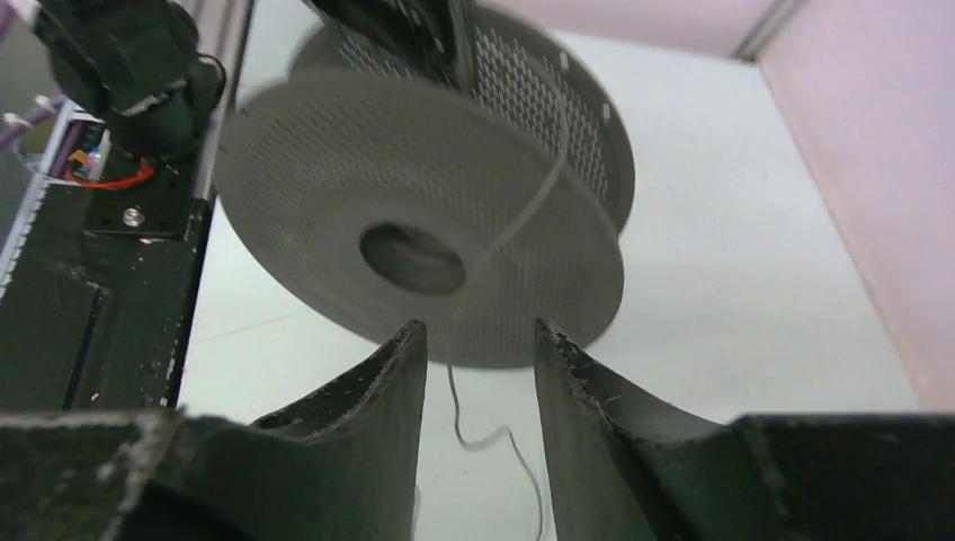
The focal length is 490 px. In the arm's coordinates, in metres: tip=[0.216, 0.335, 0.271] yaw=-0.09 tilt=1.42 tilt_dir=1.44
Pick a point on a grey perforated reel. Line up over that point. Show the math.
Grey perforated reel: at (380, 171)
Where the gripper would land: (396, 460)
Error right in the image ≈ -0.036 m
Error up in the image ≈ 0.070 m
Image right, in the arm's axes = (cos(yaw), sin(yaw)) = (cos(-0.09), sin(-0.09)) = (0.996, -0.090)
Image up, in the arm's axes = (-sin(yaw), cos(yaw)) = (0.090, 0.996)
Move = error right × image right + error up × image up = -0.036 × (0.996, -0.090) + 0.070 × (0.090, 0.996) = (-0.030, 0.073) m
Target = tip + move = (0.216, 0.335) + (-0.030, 0.073) = (0.186, 0.408) m
Distance to move = √((-0.030)² + 0.073²) = 0.079 m
Lined up before the move (within 0.02 m)? 0.079 ≥ 0.02, so no
